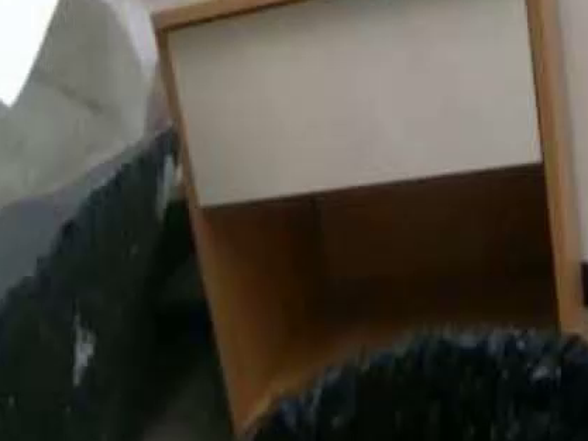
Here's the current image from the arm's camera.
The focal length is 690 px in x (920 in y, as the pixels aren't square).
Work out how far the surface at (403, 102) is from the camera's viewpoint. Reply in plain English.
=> Roughly 63.2 cm from the viewpoint.
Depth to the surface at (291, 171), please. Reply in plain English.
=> I'd estimate 69.7 cm.
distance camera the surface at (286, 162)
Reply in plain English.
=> It's roughly 69.7 cm from the lens.
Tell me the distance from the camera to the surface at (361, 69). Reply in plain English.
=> About 63.8 cm.
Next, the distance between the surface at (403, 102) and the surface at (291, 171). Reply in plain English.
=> It's about 13.1 cm.
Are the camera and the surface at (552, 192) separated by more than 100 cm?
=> No.
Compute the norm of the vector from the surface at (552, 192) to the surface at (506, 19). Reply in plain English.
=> Roughly 12.9 cm in a straight line.
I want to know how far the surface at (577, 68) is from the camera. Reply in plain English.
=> Estimated at 85.7 cm.
